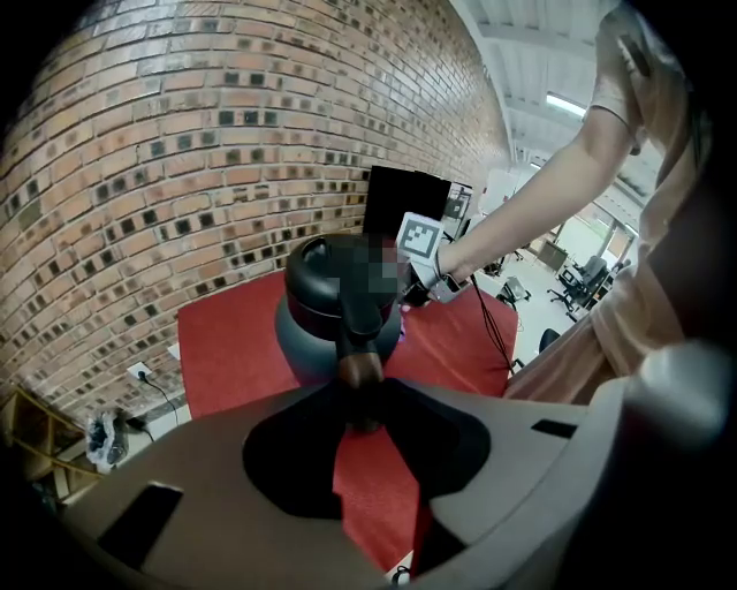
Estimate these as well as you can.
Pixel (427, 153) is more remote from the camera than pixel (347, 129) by 425mm.
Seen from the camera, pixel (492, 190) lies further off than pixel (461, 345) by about 848mm.
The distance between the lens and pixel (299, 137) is 472mm.
